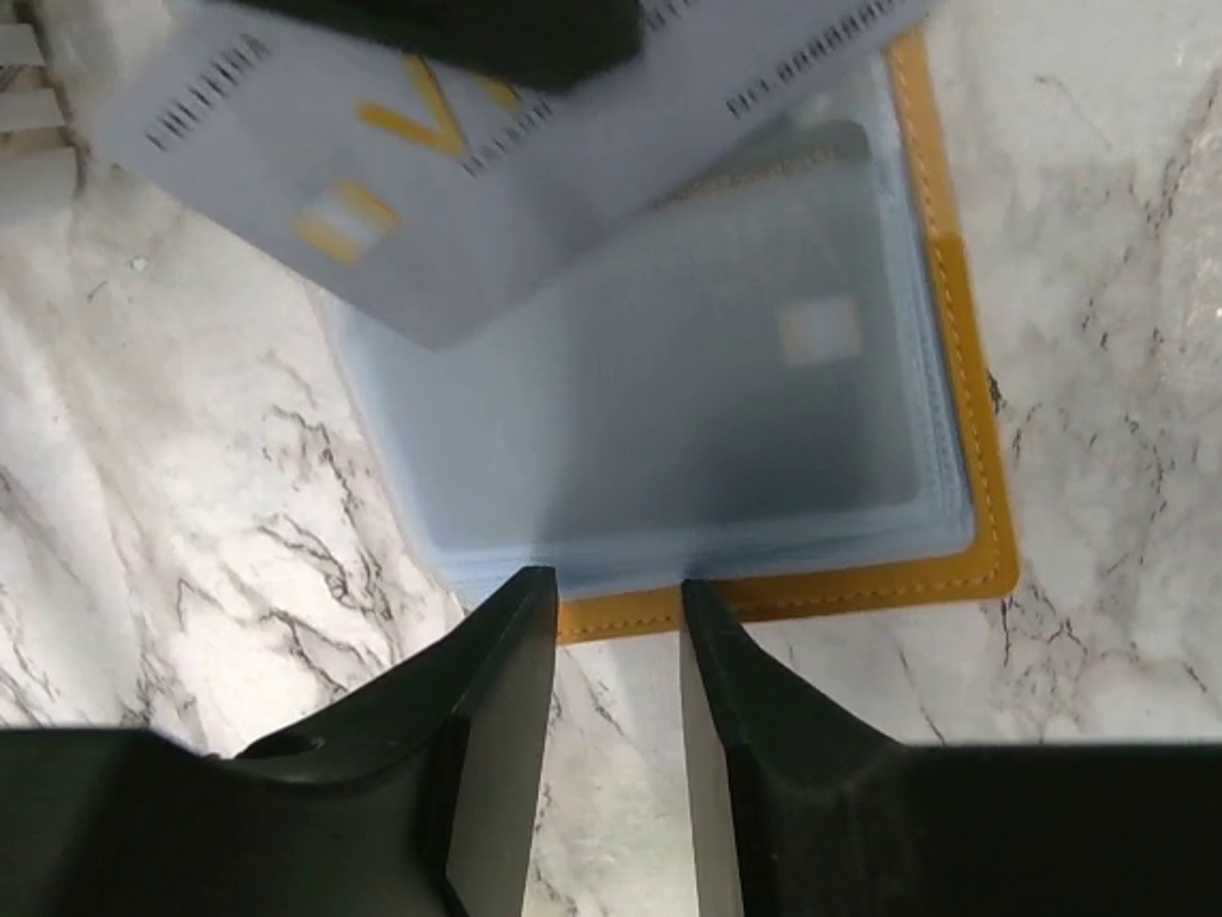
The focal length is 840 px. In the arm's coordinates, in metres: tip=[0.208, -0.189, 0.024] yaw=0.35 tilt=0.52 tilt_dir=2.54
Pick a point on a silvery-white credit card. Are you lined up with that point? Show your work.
Silvery-white credit card: at (419, 187)
Going straight down, the gripper lands at: (617, 593)
Gap right in the image: about -0.016 m
Gap up in the image: about 0.071 m
Image right, in the arm's axes = (cos(yaw), sin(yaw)) = (cos(0.35), sin(0.35)) = (0.939, 0.343)
Image up, in the arm's axes = (-sin(yaw), cos(yaw)) = (-0.343, 0.939)
Move = gap right * image right + gap up * image up = -0.016 * (0.939, 0.343) + 0.071 * (-0.343, 0.939) = (-0.039, 0.061) m
Goal = tip + move = (0.208, -0.189) + (-0.039, 0.061) = (0.169, -0.128) m
Distance to move = sqrt((-0.039)^2 + 0.061^2) = 0.072 m
Lined up (within 0.02 m)? 0.072 >= 0.02, so no
